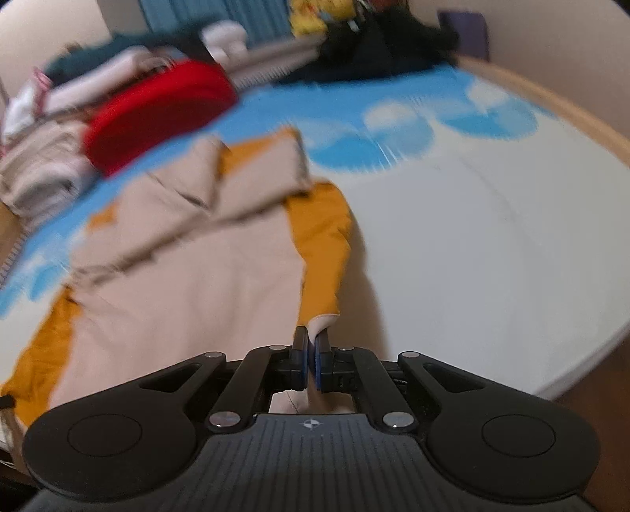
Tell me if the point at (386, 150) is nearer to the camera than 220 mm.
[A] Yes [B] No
B
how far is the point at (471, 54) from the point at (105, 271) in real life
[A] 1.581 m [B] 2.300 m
A
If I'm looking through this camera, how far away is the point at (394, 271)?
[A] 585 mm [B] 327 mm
B
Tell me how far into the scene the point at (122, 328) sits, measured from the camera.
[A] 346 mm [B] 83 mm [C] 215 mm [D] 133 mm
A
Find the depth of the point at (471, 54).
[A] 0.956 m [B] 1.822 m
A
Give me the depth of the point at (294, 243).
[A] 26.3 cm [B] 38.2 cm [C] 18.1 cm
B
